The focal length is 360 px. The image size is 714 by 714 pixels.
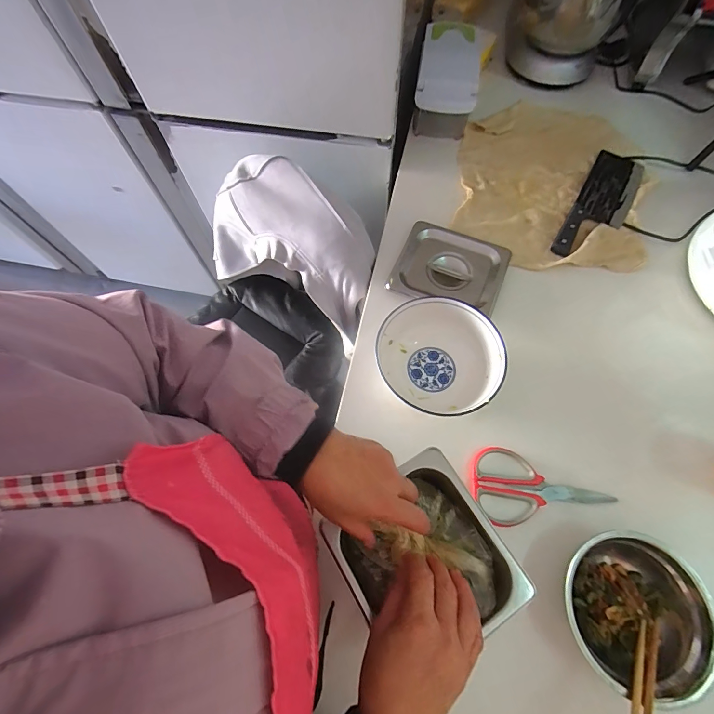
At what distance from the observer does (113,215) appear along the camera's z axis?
1073 millimetres

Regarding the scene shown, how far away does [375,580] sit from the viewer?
1.196 ft

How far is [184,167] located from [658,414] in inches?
40.29

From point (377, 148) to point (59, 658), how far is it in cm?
77.1

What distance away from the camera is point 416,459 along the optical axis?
40.3cm

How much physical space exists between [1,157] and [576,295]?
1.36 meters

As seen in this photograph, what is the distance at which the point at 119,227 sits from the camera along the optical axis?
1133 mm

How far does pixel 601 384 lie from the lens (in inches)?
21.56

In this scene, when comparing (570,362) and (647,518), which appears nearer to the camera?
(647,518)

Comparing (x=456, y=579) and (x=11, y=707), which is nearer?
(x=11, y=707)

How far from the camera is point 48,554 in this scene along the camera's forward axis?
0.13 metres

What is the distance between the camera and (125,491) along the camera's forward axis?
0.18 meters

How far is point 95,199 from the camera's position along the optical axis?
100.1 cm

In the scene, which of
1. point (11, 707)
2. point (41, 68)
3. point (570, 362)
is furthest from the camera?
point (41, 68)

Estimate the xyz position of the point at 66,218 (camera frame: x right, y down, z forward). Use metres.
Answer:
(-0.913, -0.437, 1.126)

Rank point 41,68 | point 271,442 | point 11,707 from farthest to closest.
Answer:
1. point 41,68
2. point 271,442
3. point 11,707

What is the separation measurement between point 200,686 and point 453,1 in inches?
53.62

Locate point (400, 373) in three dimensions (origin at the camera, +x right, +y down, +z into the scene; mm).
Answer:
(63, 24, 522)

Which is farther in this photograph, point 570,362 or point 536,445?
point 570,362

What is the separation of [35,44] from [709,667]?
1357 mm

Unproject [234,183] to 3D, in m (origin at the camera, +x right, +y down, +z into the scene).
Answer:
(-0.212, -0.299, 0.619)

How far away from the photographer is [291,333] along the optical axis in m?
0.81

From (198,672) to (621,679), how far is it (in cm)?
45.4
